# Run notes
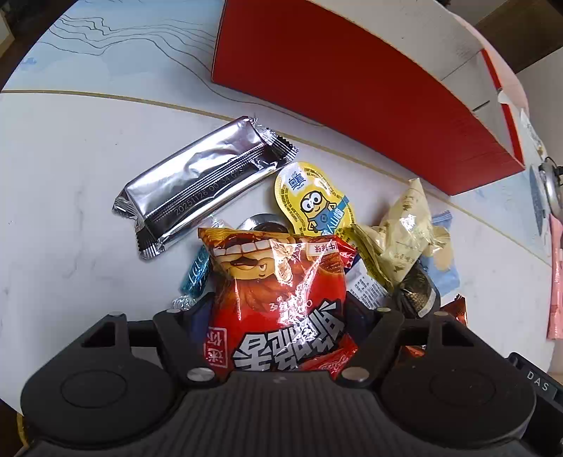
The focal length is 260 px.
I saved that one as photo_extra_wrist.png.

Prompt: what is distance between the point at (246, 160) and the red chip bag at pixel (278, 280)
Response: 0.096 m

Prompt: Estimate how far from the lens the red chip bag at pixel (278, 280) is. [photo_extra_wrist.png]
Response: 0.128 m

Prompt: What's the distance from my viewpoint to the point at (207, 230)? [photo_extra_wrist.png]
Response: 0.140 m

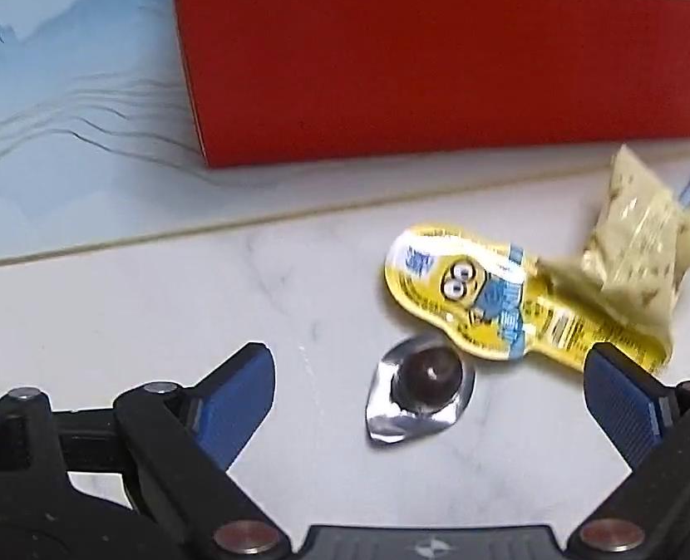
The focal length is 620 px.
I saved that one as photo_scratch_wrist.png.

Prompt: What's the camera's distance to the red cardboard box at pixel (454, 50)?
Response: 0.235 m

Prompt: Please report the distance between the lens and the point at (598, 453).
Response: 0.226 m

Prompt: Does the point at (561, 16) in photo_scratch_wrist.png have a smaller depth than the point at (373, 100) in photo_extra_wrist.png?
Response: no

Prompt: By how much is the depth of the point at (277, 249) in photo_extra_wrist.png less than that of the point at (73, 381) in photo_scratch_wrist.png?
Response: 0.106 m

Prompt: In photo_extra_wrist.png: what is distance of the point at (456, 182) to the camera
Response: 0.227 m

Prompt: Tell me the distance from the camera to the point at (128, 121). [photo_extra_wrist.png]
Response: 0.160 m

